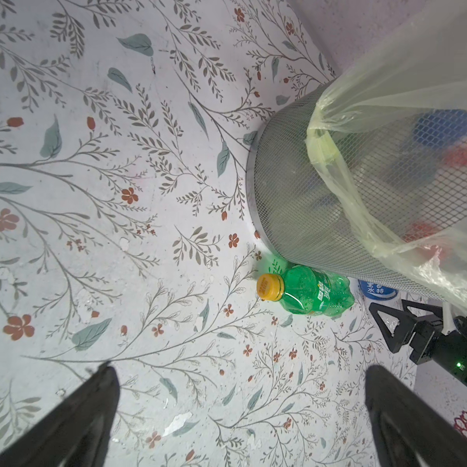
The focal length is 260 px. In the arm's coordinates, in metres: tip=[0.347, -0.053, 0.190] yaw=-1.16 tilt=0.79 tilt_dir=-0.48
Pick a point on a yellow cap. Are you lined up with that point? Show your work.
Yellow cap: pixel (271, 286)
Spot straight below the gripper: (125, 289)
Gap right in the image ≈ 0.147 m
Gap up in the image ≈ -0.011 m
Image right, in the arm's axes = (cos(yaw), sin(yaw)) = (cos(-1.16), sin(-1.16)) = (0.399, -0.917)
Image up, in the arm's axes = (-sin(yaw), cos(yaw)) = (0.917, 0.399)
Move = gap right × image right + gap up × image up = 0.147 × (0.399, -0.917) + (-0.011) × (0.917, 0.399) = (0.049, -0.139) m
Goal = tip + move = (0.347, -0.053) + (0.049, -0.139) = (0.396, -0.192) m
Distance to move = √(0.049² + (-0.139)²) = 0.147 m
Lined up (within 0.02 m)? 0.147 ≥ 0.02, so no
